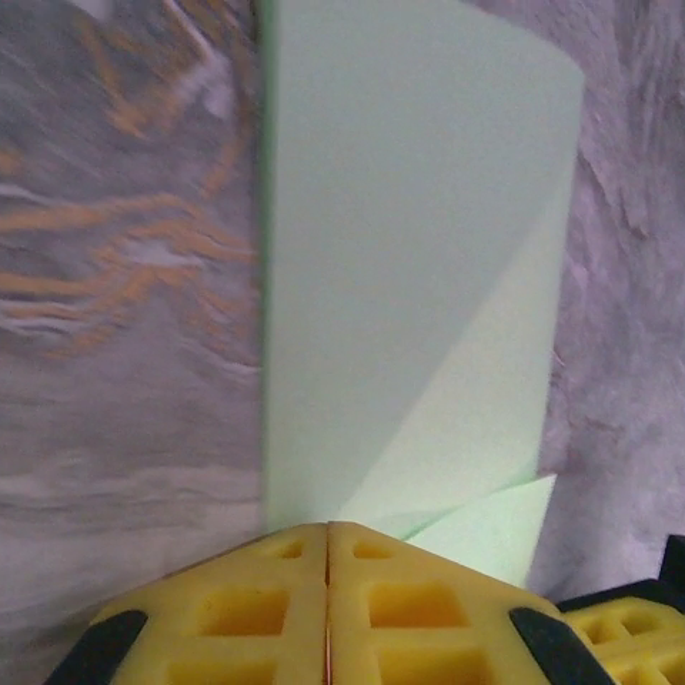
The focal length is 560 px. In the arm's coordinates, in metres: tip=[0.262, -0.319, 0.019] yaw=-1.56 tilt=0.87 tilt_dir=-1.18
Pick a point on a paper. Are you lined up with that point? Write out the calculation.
Paper: pixel (421, 120)
Going straight down, the gripper lands at: (304, 544)
Error right in the picture ≈ 0.028 m
Error up in the picture ≈ 0.074 m
Picture right, in the arm's axes = (cos(yaw), sin(yaw)) = (cos(-1.56), sin(-1.56)) = (0.011, -1.000)
Picture up, in the arm's axes = (-sin(yaw), cos(yaw)) = (1.000, 0.011)
Move = error right × picture right + error up × picture up = 0.028 × (0.011, -1.000) + 0.074 × (1.000, 0.011) = (0.074, -0.027) m
Target = tip + move = (0.262, -0.319) + (0.074, -0.027) = (0.336, -0.346) m
Length of the move = √(0.074² + (-0.027)²) = 0.079 m
Lined up (within 0.02 m)? 0.079 ≥ 0.02, so no
